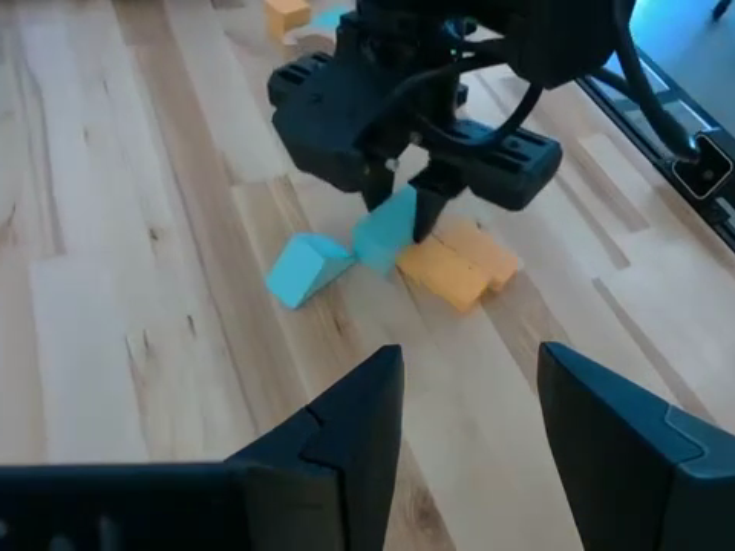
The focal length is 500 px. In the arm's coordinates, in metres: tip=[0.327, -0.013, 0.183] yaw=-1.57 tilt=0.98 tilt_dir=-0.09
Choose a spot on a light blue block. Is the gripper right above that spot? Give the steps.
Light blue block: pixel (383, 230)
Going straight down, the gripper lands at: (397, 527)
Gap right in the image ~ -0.019 m
Gap up in the image ~ 0.176 m
Image right, in the arm's axes = (cos(yaw), sin(yaw)) = (cos(-1.57), sin(-1.57)) = (0.001, -1.000)
Image up, in the arm's axes = (-sin(yaw), cos(yaw)) = (1.000, 0.001)
Move = gap right * image right + gap up * image up = -0.019 * (0.001, -1.000) + 0.176 * (1.000, 0.001) = (0.176, 0.019) m
New position = tip + move = (0.327, -0.013) + (0.176, 0.019) = (0.503, 0.006) m
Distance to move = sqrt(0.176**2 + 0.019**2) = 0.177 m
Lined up (within 0.02 m)? 0.177 >= 0.02, so no
